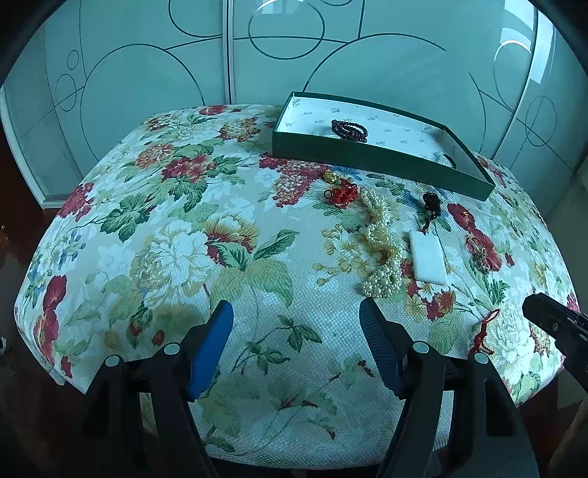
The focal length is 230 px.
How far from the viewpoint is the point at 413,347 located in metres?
0.072

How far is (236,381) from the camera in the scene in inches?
4.64

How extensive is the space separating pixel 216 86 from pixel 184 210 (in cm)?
38.1

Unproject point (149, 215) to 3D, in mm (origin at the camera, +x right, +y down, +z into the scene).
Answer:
(-153, -32, 196)

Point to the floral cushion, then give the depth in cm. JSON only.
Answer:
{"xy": [165, 228], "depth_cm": 18.6}

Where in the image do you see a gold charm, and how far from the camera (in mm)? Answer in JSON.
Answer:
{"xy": [328, 174], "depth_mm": 238}

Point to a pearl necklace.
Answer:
(383, 284)

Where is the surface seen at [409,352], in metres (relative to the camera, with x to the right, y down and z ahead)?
(0.043, 0.041, 0.072)

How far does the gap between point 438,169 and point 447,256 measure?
4.80 inches

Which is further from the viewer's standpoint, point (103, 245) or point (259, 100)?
point (259, 100)

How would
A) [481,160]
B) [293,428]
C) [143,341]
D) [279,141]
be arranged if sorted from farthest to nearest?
[481,160]
[279,141]
[143,341]
[293,428]

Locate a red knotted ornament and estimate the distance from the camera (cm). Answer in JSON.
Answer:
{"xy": [343, 193], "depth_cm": 21.1}

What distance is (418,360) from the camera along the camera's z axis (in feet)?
0.219

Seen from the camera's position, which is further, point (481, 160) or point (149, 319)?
point (481, 160)

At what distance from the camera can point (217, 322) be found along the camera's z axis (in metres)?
0.095

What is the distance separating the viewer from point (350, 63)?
0.336 m

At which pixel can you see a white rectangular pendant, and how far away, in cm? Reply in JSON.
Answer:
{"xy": [428, 259], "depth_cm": 17.8}

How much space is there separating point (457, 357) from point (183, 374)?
0.606 ft

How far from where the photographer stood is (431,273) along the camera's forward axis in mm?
170

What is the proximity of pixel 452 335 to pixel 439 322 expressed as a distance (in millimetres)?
17

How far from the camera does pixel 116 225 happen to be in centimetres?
18.6

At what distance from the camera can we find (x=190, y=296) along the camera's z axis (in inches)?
5.91
